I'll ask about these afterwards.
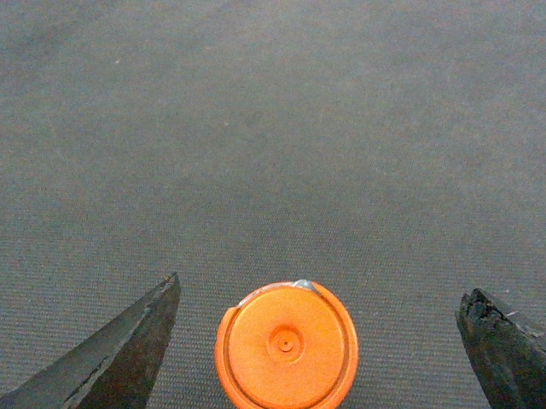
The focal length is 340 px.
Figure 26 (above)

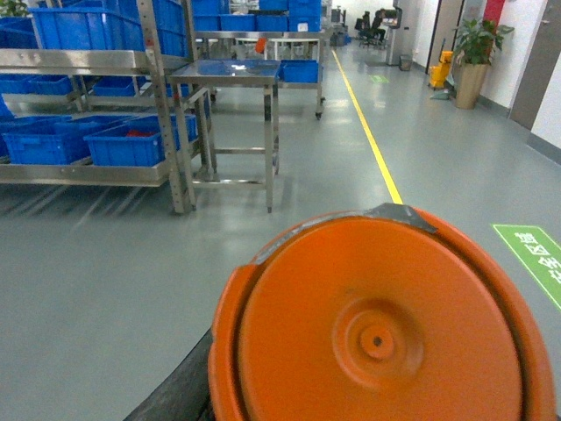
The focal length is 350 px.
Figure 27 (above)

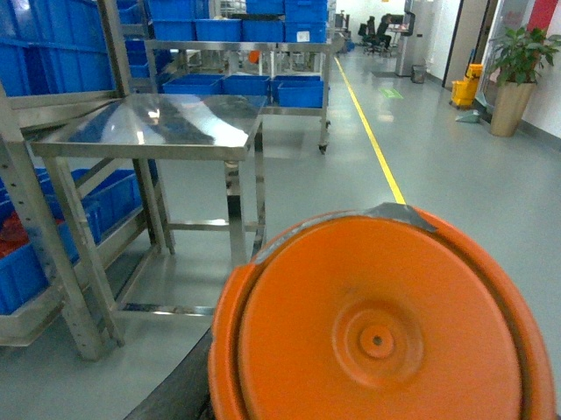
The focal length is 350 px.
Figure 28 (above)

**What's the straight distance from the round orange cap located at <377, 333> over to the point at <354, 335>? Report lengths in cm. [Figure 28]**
0.5 centimeters.

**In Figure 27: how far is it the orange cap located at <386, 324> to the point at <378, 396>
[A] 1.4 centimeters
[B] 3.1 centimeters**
A

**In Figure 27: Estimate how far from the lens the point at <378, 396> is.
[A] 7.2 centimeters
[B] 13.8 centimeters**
A

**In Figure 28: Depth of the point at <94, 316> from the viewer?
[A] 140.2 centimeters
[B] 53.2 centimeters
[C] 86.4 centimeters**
A

